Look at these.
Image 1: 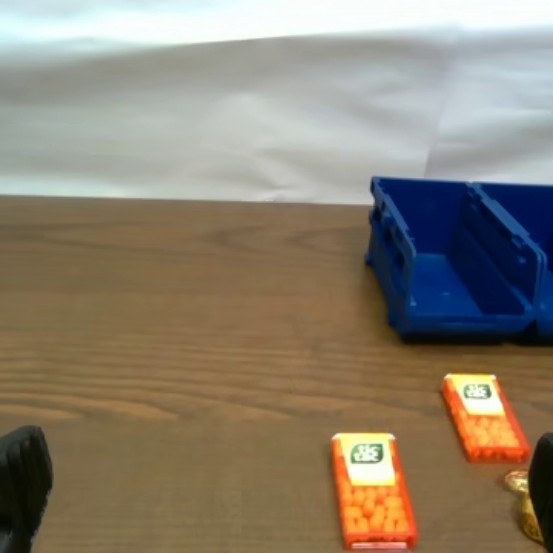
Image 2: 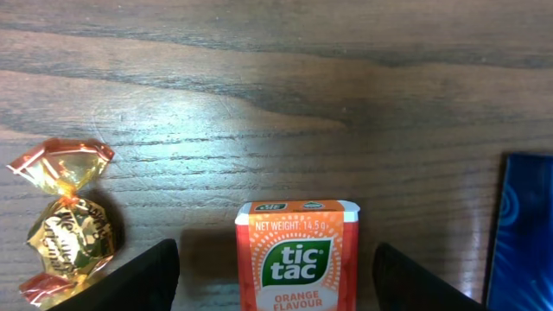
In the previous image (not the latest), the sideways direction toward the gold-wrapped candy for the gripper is right.
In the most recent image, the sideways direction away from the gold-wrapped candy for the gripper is right.
